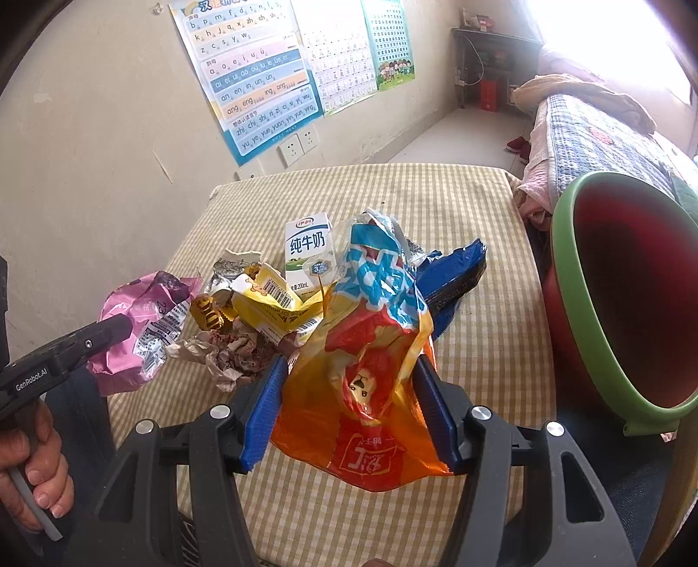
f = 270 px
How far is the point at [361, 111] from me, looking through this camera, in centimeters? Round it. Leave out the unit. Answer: 100
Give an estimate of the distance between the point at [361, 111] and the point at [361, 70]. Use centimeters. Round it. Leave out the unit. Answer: 20
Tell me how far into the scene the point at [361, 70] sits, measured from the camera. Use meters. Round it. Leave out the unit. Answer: 0.88
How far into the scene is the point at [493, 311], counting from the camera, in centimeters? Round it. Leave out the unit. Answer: 23
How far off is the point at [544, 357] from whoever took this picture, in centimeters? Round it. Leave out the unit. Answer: 19
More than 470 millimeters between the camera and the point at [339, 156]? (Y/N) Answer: Y
